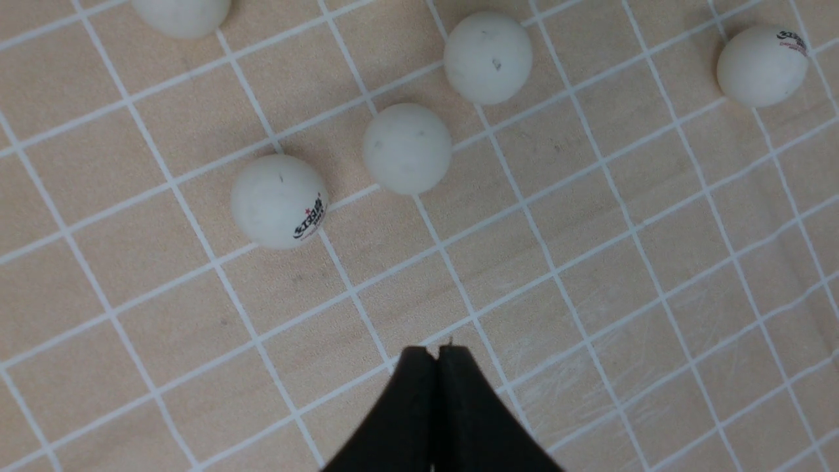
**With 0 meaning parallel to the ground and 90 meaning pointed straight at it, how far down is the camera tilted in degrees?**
78 deg

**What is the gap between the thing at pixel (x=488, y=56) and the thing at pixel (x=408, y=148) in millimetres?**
20 millimeters

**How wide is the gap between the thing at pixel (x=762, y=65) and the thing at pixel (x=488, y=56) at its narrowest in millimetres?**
109 millimeters

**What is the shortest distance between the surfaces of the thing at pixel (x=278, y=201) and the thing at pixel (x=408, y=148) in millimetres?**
20 millimeters

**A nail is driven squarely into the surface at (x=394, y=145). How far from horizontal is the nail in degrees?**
71 deg

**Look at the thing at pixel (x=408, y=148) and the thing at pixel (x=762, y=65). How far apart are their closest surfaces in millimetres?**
150 millimeters

